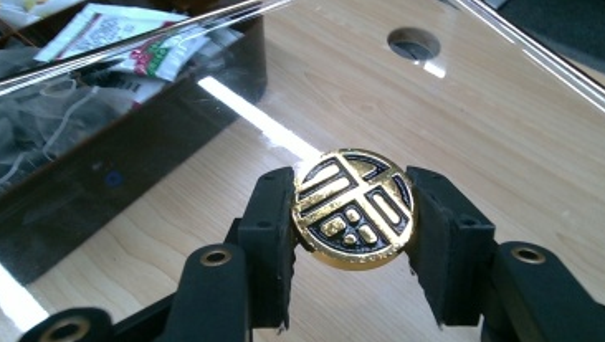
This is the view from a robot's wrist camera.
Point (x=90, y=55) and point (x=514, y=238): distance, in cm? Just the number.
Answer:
28.8
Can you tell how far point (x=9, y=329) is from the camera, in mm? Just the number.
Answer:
191
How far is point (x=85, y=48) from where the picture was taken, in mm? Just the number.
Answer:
226
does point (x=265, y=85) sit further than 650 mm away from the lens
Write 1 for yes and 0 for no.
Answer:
0
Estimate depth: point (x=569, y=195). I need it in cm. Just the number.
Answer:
24.2
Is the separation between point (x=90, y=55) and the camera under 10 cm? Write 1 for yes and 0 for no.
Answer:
0
